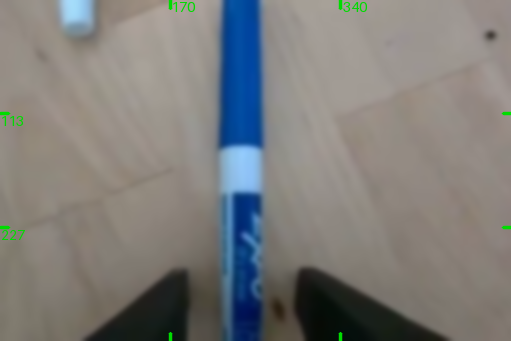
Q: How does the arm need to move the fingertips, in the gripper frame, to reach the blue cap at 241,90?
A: Left 2 mm, then up 49 mm, then back 2 mm
